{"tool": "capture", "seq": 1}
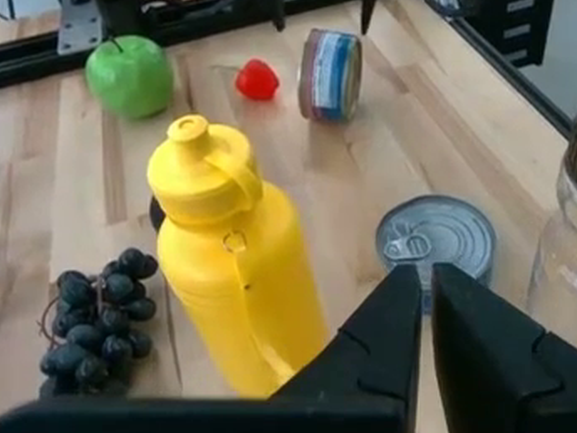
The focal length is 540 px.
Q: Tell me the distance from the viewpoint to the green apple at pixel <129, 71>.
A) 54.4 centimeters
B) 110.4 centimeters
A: A)
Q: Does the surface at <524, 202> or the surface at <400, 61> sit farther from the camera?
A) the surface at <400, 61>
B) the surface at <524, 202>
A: A)
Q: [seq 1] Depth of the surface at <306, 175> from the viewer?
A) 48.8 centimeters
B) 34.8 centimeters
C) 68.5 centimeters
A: A)
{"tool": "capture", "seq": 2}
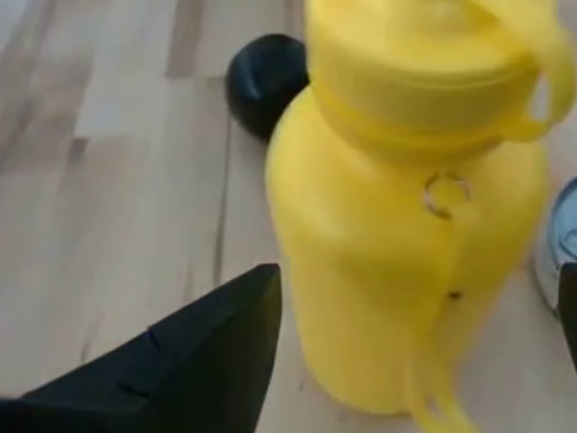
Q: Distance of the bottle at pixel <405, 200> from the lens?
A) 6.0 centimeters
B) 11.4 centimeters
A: B)
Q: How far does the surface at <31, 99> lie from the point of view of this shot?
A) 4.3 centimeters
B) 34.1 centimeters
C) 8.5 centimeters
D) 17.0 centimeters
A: B)
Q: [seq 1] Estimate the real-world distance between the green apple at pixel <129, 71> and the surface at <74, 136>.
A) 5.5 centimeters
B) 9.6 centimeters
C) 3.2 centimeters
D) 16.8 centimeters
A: B)
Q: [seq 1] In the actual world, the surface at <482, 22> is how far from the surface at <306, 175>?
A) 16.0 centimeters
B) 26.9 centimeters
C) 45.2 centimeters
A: C)
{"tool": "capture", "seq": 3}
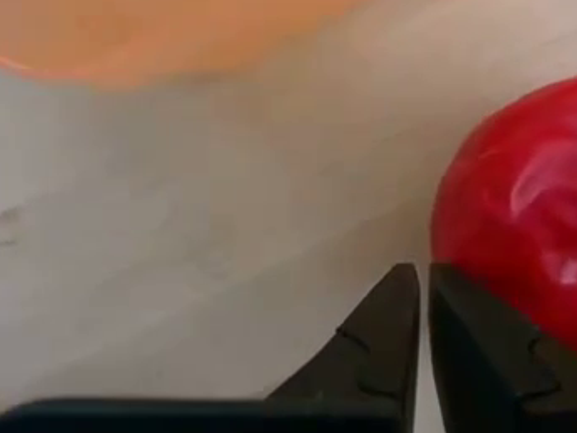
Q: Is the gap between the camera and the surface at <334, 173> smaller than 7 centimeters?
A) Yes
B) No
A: B)
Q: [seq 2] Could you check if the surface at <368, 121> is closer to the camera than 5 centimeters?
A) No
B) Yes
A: A)
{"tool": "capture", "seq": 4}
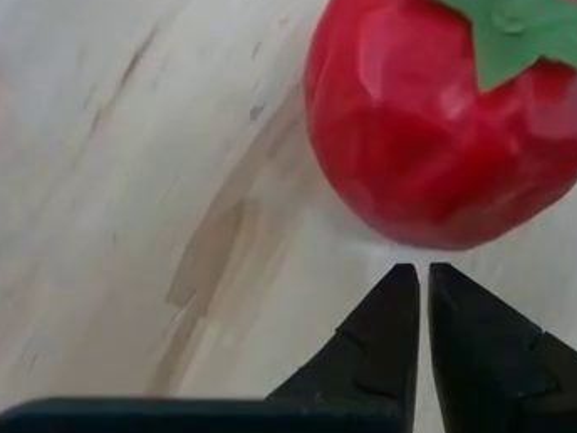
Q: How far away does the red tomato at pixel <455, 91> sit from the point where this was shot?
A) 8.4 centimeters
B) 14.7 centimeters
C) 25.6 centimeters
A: A)
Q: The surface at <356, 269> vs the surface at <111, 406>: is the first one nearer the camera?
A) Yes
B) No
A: B)
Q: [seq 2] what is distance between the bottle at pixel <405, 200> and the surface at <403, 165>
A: 0.9 centimeters
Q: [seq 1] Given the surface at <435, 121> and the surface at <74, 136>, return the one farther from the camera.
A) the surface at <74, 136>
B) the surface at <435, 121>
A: A)
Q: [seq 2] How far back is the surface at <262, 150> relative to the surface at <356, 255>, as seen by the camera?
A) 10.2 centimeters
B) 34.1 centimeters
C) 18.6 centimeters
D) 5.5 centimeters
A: C)
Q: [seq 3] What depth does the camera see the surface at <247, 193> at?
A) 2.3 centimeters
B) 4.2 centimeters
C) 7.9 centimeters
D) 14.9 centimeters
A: D)
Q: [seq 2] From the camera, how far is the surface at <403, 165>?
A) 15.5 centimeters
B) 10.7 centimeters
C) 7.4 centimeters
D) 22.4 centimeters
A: B)
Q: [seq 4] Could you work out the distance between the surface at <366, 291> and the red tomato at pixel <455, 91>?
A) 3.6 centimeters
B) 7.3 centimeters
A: B)
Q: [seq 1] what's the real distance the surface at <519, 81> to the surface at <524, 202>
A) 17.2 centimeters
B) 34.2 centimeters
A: A)
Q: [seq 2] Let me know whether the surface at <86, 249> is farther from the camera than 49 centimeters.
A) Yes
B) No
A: B)
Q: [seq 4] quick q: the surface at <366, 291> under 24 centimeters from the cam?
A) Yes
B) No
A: A)
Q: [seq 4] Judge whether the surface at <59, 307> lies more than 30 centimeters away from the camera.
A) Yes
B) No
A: B)
